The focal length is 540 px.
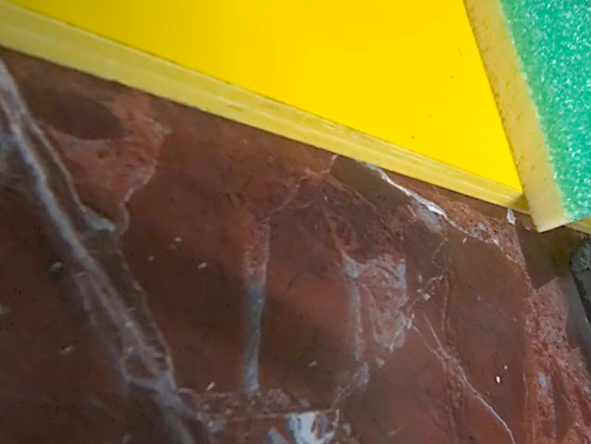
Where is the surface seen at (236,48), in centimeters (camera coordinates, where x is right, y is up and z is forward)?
(-1.2, 3.7, 13.1)

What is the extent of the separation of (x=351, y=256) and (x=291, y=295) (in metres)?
0.023

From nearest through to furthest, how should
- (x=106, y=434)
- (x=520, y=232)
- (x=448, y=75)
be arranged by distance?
(x=106, y=434) < (x=448, y=75) < (x=520, y=232)

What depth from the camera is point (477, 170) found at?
17.4 centimetres

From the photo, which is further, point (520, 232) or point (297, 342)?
point (520, 232)

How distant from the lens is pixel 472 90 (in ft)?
0.606

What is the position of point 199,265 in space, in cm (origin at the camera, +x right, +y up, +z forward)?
(-1.9, -0.9, 12.2)

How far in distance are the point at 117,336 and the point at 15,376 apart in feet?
0.056

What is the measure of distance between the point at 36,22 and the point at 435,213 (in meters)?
0.117

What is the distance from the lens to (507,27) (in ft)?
0.614

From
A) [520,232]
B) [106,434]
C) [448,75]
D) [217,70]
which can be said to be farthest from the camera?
[520,232]

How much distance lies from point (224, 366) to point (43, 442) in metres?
0.034

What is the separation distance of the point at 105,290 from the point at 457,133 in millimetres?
115

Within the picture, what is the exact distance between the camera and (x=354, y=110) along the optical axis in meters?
0.148

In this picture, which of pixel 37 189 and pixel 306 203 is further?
pixel 306 203

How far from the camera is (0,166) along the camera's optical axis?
10.7 centimetres

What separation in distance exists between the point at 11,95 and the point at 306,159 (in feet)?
0.217

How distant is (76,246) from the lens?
4.32 inches

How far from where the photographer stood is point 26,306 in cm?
10.2

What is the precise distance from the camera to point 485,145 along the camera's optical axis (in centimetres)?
18.1

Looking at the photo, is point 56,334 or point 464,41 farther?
point 464,41

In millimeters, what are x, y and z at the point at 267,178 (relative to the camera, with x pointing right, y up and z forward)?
(-6, 10, 139)

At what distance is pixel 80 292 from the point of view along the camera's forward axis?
107 mm
